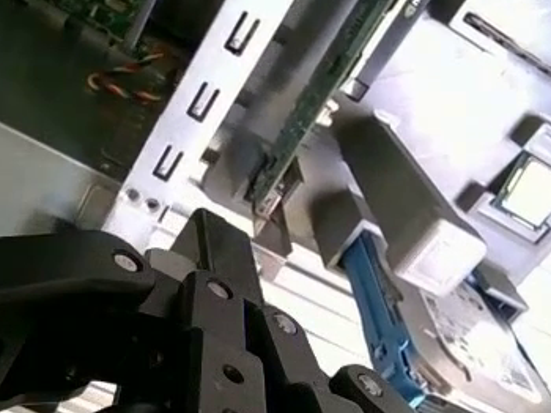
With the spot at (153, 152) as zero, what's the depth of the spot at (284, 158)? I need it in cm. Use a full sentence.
Subtracting the depth of the spot at (153, 152) from that of the spot at (284, 158) gives 11.0 cm.
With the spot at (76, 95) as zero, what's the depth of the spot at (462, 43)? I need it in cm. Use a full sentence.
Subtracting the depth of the spot at (76, 95) from that of the spot at (462, 43) gives 10.0 cm.
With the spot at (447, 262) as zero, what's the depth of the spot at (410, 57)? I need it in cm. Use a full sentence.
Subtracting the depth of the spot at (447, 262) from that of the spot at (410, 57) gives 10.3 cm.
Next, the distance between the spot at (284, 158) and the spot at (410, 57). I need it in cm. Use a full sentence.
The 3D distance between the spot at (284, 158) and the spot at (410, 57) comes to 10.4 cm.
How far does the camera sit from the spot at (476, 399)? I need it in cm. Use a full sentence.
From the viewpoint of this photo, the spot at (476, 399) is 28.0 cm away.
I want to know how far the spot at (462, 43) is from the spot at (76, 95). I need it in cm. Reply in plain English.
Straight-line distance, the spot at (462, 43) to the spot at (76, 95): 20.9 cm.
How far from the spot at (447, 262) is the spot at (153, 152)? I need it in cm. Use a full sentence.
A straight line from the spot at (153, 152) to the spot at (447, 262) would be 12.7 cm long.
